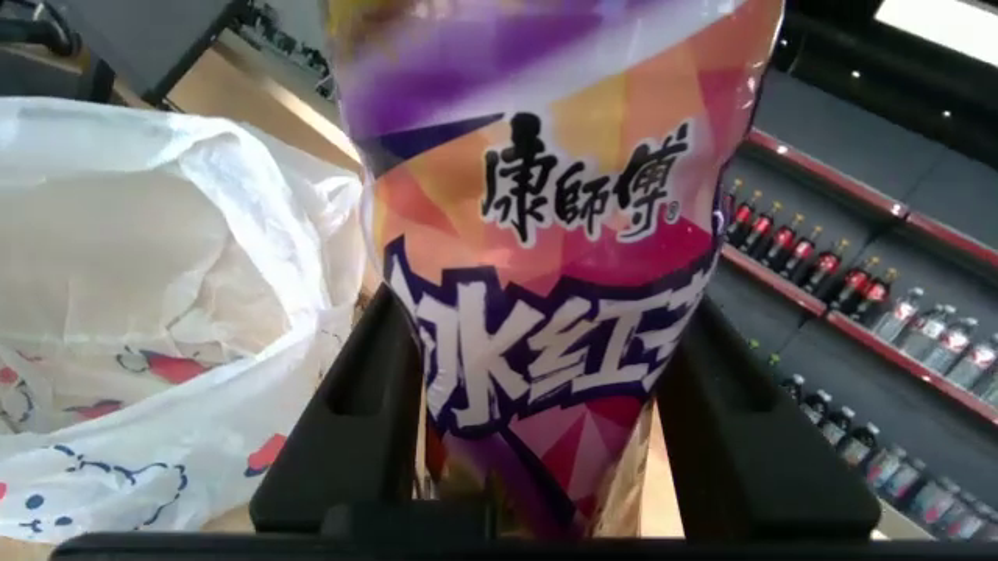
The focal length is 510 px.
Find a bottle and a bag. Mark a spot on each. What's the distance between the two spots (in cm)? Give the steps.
Bottle: at (895, 318), depth ~ 162.1 cm
Bag: at (181, 240), depth ~ 43.9 cm
Offset across the image ~ 155.0 cm
Depth offset = 162.1 - 43.9 = 118.2 cm
Distance = sqrt(offset across the image**2 + depth offset**2) = sqrt(155.0**2 + 118.2**2) = 194.9 cm
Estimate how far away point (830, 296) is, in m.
1.727
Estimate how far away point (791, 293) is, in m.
1.698
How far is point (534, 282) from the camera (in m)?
0.067
